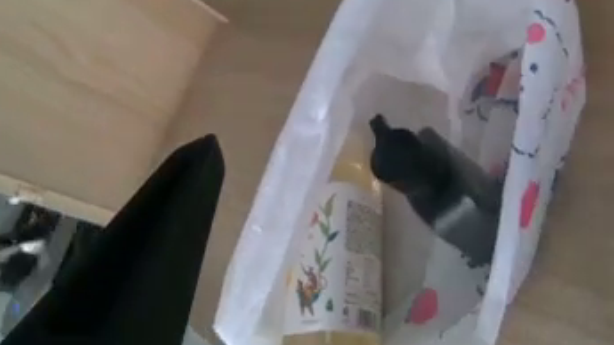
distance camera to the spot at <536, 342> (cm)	34.5
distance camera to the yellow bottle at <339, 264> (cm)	41.1
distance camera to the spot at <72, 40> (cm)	67.0
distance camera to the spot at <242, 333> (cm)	37.2
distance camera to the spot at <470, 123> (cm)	42.8
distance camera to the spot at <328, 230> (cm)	41.7
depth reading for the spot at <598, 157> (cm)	36.2
